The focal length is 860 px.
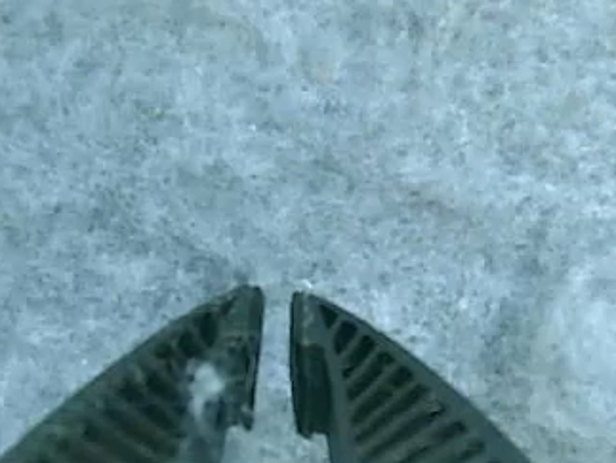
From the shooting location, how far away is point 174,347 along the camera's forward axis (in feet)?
0.358

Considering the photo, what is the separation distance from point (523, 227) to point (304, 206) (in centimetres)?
3.5

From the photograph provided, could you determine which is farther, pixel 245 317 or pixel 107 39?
pixel 107 39

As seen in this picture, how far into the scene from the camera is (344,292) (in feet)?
0.446

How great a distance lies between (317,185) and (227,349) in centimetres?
3.8

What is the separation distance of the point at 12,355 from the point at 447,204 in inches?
2.79

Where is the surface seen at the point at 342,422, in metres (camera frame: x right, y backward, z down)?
(0.004, -0.100, 0.022)

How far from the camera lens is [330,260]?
0.136m

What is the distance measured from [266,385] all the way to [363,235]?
0.090 ft

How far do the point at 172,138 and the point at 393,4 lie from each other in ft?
0.138

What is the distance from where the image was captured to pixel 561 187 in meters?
0.137

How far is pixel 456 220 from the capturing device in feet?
0.448

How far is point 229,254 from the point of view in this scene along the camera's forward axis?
0.136 metres

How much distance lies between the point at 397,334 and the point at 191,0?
0.063 m

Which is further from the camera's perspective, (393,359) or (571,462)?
(571,462)

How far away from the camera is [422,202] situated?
137 mm

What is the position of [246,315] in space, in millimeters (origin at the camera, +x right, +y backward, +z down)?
(-8, -115, 11)

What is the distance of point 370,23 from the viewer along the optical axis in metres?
0.138

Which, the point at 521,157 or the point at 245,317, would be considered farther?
the point at 521,157

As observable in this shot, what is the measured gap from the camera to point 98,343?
0.135 metres

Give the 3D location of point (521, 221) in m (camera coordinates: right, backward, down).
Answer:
(0.034, -0.137, -0.002)
